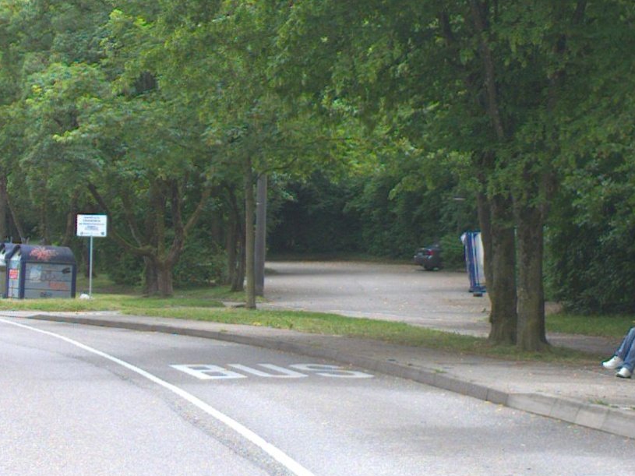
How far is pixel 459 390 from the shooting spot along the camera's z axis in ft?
92.6

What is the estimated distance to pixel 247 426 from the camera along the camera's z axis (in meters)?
22.6

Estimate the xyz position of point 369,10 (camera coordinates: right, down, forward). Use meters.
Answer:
(0.79, -3.45, 40.96)

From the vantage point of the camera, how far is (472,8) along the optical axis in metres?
41.0

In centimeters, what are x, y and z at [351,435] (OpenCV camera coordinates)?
(27, 159, 2167)

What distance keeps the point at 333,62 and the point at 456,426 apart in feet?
69.8

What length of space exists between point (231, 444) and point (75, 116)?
4455 cm

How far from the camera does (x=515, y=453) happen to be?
19.7m

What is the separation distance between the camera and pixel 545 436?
21512mm

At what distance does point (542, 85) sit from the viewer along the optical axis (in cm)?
3881

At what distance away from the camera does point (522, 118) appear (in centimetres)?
3845

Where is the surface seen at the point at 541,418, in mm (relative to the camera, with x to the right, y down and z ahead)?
(1988, 1592, 23768)

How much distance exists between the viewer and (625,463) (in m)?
18.9

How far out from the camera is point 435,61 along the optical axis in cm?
4370
